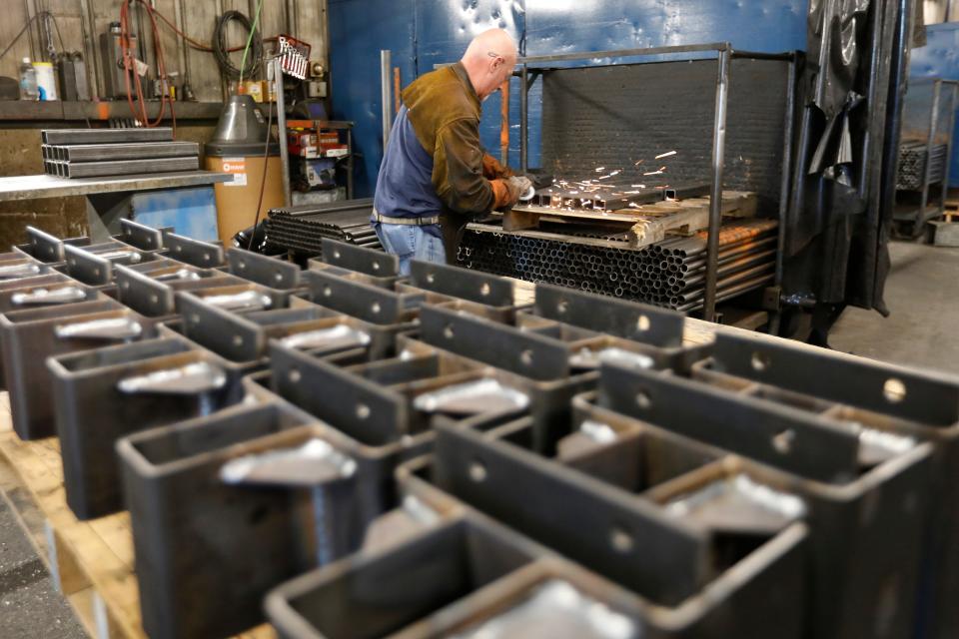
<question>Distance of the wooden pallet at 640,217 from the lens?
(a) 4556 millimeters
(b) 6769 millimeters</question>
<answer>(a)</answer>
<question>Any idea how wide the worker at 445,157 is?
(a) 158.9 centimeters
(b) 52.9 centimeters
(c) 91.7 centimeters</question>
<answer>(b)</answer>
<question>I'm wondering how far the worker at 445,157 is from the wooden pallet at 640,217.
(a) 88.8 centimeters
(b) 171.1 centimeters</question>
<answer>(a)</answer>
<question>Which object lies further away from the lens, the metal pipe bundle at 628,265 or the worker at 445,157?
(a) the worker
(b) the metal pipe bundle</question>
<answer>(b)</answer>
